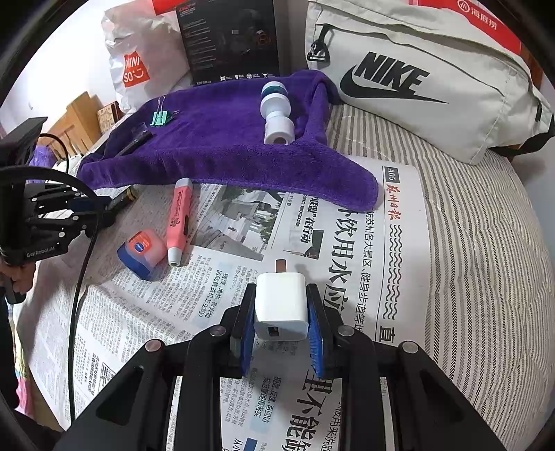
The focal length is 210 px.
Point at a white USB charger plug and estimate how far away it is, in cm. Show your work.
Pixel: (282, 302)
Opposite edges: (255, 300), (307, 300)
Apparent size = 307 - 255 = 52 px
True size ≈ 2.5 cm
Depth = focal length · true size / apparent size = 210 · 2.5 / 52 = 10.1 cm
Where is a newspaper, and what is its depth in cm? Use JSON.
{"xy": [346, 249], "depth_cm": 13.8}
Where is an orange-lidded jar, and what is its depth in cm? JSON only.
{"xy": [144, 249], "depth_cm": 13.1}
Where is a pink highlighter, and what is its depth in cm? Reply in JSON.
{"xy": [179, 218], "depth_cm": 15.4}
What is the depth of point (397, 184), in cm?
15.8
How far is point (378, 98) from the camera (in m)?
0.21
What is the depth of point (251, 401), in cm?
9.0
